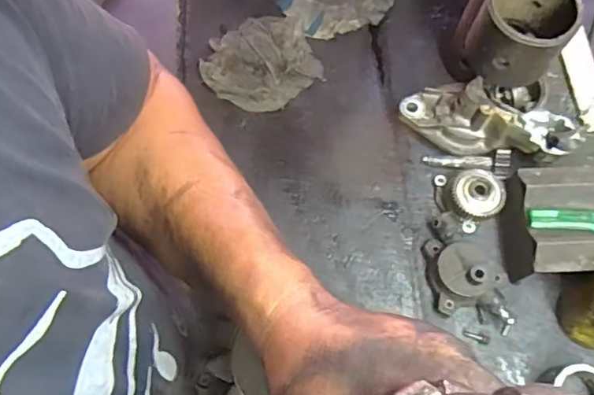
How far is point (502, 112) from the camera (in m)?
0.64
